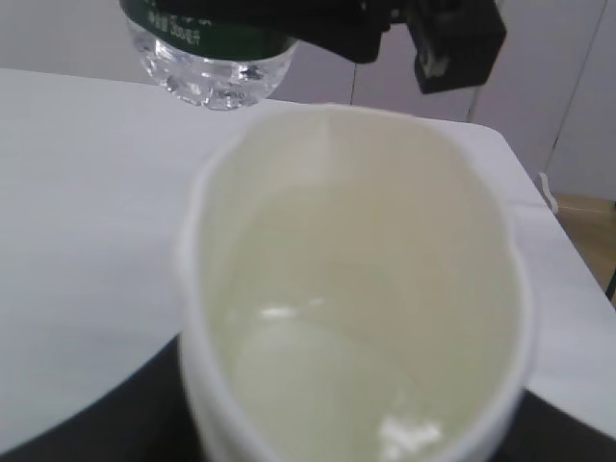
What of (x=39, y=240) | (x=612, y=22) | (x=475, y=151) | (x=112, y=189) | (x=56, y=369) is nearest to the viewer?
(x=56, y=369)

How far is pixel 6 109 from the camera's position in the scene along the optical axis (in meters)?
0.416

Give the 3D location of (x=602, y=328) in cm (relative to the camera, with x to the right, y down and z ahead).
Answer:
(14.3, 5.5, 23.2)

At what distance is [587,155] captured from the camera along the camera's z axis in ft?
4.864

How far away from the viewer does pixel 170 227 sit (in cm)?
27.9

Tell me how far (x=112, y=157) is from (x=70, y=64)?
32.6 cm

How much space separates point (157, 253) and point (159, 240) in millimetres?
14

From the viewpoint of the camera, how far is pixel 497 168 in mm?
399

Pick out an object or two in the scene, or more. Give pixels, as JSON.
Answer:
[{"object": "clear water", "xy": [318, 366]}, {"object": "cup", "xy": [356, 279]}]

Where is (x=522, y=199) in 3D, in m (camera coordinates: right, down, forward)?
(0.158, -0.011, 0.351)

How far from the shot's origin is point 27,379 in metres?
0.180

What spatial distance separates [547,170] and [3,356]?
5.156 feet

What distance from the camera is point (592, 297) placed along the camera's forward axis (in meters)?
0.253

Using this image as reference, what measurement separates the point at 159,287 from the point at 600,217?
1.741 metres

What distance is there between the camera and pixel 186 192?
0.318m

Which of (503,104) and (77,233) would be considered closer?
(77,233)

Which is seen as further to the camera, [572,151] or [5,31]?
[572,151]

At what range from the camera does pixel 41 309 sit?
21.3 centimetres
